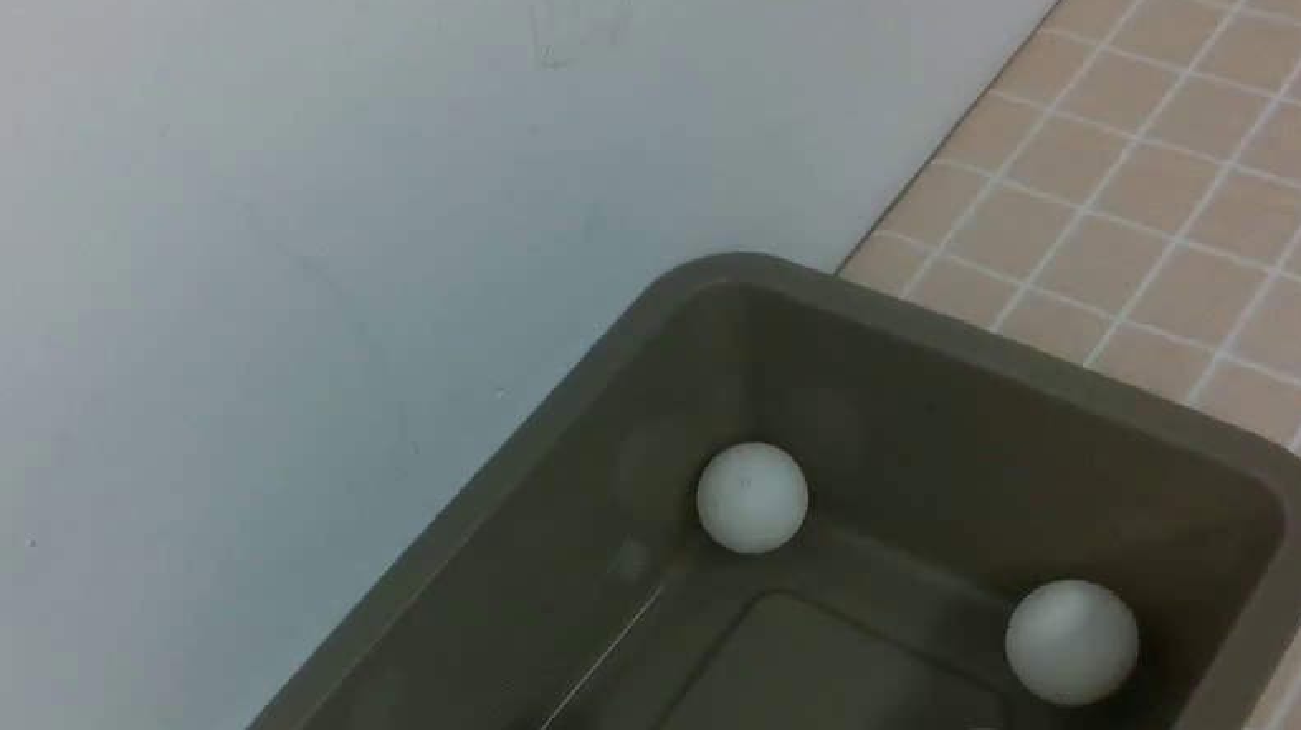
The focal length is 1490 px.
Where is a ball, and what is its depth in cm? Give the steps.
Pixel: (751, 491)
Edge pixels: (752, 441), (752, 554)
Size in pixels = 554 - 441 = 113 px
Actual size ≈ 4.0 cm
Distance from the camera = focal length · actual size / size in pixels = 1490 · 4.0 / 113 = 52.7 cm
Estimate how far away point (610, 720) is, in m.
0.519
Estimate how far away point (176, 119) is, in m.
0.318
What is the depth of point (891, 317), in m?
0.484
